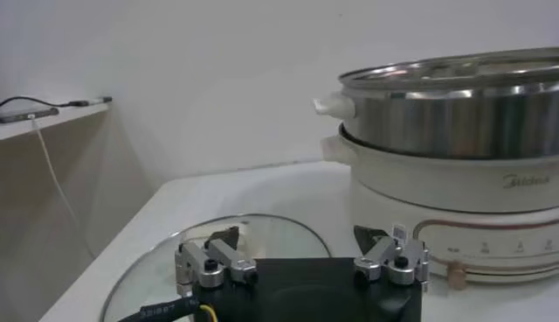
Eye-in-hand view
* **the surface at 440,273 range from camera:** 306mm
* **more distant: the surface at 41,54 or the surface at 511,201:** the surface at 41,54
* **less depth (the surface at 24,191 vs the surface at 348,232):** the surface at 348,232
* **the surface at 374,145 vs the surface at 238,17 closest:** the surface at 374,145
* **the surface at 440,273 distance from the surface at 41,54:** 853mm
